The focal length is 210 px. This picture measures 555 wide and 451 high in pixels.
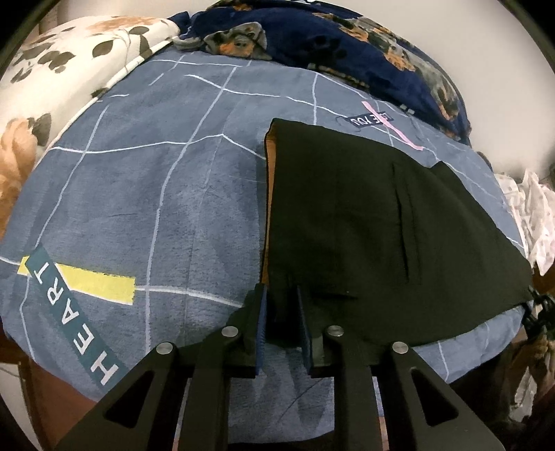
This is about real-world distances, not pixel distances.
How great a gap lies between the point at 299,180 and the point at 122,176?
5.61 inches

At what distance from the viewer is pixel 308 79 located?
27.7 centimetres

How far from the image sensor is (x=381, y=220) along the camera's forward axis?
0.15 m

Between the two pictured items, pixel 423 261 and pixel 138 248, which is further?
pixel 423 261

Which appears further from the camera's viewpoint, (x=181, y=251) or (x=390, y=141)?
(x=390, y=141)

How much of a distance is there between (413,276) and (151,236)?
0.644 feet

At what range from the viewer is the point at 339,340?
71 millimetres

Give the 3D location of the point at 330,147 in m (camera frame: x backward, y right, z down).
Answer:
(-0.152, 0.041, -0.068)

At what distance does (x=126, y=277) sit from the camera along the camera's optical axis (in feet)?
0.36

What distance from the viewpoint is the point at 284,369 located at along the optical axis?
0.355ft

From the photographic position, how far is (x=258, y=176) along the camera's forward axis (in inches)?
6.39

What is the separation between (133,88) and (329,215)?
31.1cm

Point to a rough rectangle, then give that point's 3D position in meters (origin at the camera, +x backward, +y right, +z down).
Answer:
(375, 222), at (-0.147, 0.072, -0.009)

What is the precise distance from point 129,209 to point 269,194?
0.10 meters

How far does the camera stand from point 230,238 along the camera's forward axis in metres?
0.14

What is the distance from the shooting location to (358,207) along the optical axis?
146 millimetres

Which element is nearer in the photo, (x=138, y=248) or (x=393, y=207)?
(x=138, y=248)

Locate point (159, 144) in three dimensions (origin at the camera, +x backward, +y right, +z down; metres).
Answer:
(-0.158, -0.106, -0.081)
